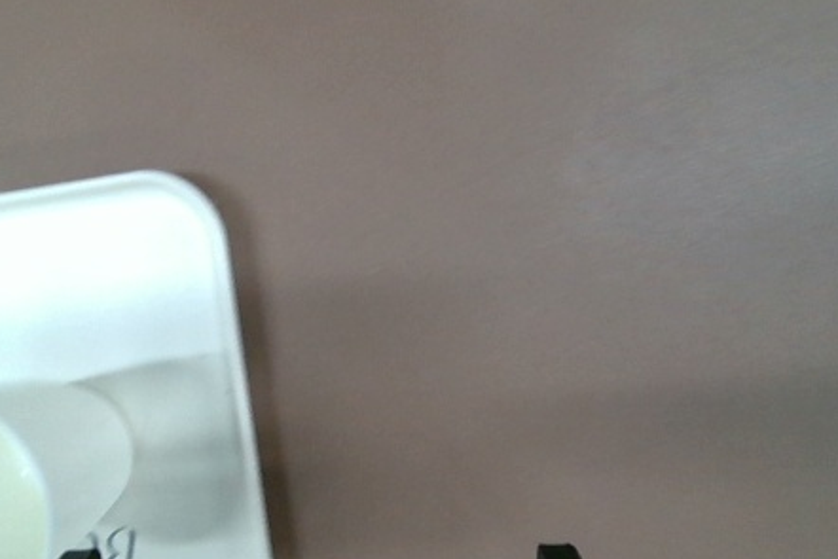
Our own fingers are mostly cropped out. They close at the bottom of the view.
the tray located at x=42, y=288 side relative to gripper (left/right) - Left
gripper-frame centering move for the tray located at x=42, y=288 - 12.7 centimetres left, 4.3 centimetres up
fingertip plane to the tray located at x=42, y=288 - 15.6 centimetres
